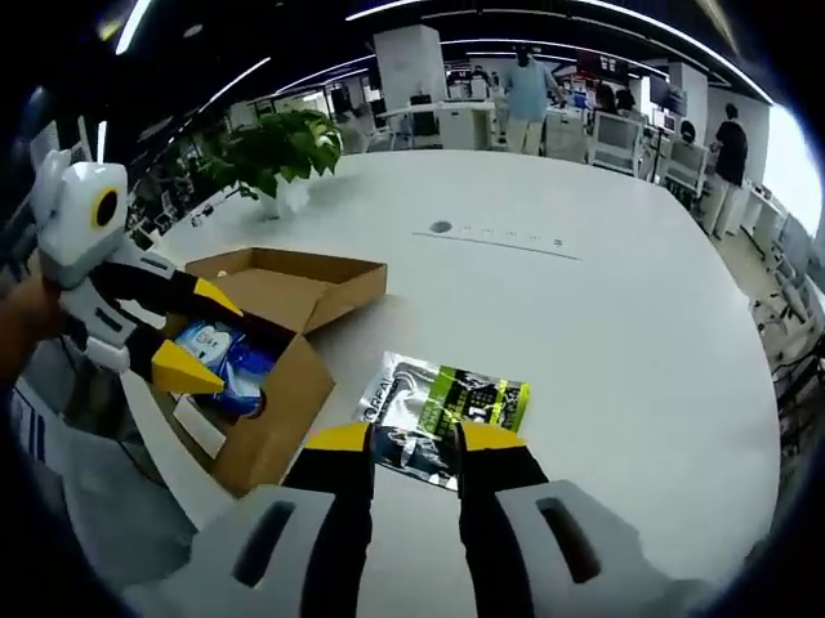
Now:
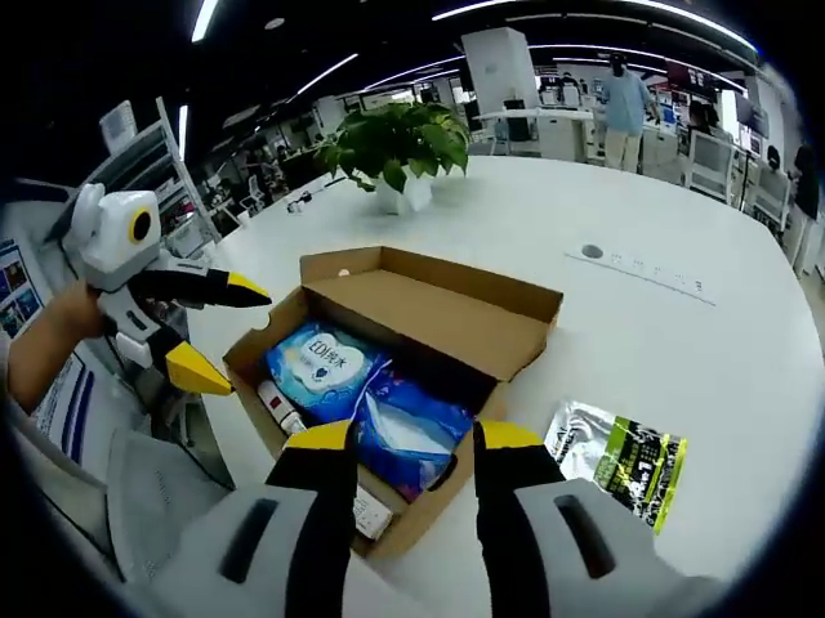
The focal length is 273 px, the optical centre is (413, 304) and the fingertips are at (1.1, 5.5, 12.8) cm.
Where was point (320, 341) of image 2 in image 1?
[203, 332]
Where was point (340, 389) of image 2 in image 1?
[213, 364]
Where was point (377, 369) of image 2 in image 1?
[234, 343]
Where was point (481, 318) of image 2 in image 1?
[303, 291]
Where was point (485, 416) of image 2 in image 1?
[283, 359]
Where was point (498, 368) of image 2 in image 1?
[297, 324]
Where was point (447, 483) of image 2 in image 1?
[265, 414]
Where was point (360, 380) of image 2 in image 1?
[224, 354]
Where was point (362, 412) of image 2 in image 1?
[223, 376]
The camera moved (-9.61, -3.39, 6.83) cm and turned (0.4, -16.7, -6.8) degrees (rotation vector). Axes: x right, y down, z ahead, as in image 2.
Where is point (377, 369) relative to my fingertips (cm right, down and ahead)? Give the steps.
Match in image 1: (234, 343)
Lens distortion: too large to triangulate
Depth by eye ≈ 26.1 cm
Right of the camera ≈ -3.6 cm
Down from the camera ≈ 6.5 cm
Offset = (right, down, depth) - fingertips = (-3.6, 6.5, 26.1) - (1.1, 5.5, 12.8) = (-4.7, 1.0, 13.3) cm
Is that point where the fingertips would close? no
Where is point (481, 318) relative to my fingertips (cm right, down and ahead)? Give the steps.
Match in image 1: (303, 291)
Lens distortion: too large to triangulate
Depth by eye ≈ 28.7 cm
Right of the camera ≈ 7.3 cm
Down from the camera ≈ 1.6 cm
Offset = (right, down, depth) - fingertips = (7.3, 1.6, 28.7) - (1.1, 5.5, 12.8) = (6.2, -3.9, 15.9) cm
Is that point where the fingertips would close? no
